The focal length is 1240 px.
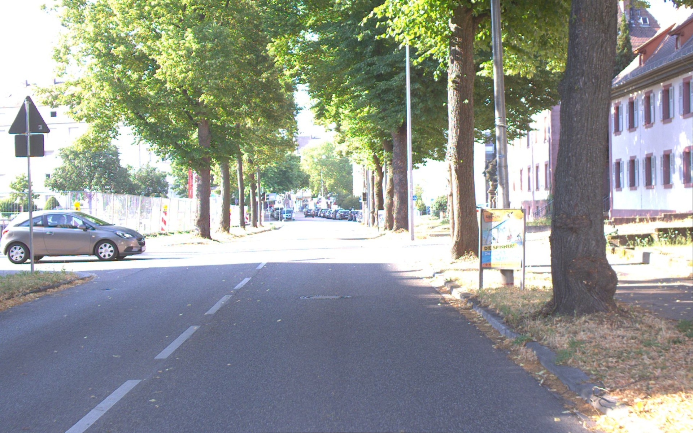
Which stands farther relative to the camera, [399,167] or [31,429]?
[399,167]

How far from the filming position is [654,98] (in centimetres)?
5982

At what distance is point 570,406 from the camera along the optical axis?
8959 millimetres

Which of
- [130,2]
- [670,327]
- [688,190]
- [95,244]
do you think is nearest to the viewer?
[670,327]

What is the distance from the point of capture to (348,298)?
1852cm

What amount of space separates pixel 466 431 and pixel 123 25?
49.2 meters

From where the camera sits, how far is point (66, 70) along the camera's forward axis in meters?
53.0

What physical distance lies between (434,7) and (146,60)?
92.3 feet

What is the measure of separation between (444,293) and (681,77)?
1516 inches

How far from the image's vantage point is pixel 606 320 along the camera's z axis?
1231 cm

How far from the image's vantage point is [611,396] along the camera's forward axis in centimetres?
842

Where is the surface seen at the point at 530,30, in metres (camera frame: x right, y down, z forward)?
(3.78, -3.66, 25.10)

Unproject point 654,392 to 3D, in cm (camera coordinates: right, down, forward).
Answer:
(220, 127, 879)

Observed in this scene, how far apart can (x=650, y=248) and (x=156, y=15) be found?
2519cm

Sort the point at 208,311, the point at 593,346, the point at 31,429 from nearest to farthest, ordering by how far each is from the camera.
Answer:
the point at 31,429, the point at 593,346, the point at 208,311

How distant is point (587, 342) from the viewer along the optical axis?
1122 cm

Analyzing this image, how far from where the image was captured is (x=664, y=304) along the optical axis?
1558 cm

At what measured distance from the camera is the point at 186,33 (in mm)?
47445

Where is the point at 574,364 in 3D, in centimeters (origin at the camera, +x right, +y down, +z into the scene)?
(191, 125, 1024)

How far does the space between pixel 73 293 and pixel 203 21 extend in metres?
28.4

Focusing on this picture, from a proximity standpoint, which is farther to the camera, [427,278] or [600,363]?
[427,278]

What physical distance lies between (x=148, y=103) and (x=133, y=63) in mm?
2755

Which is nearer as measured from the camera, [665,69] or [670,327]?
[670,327]
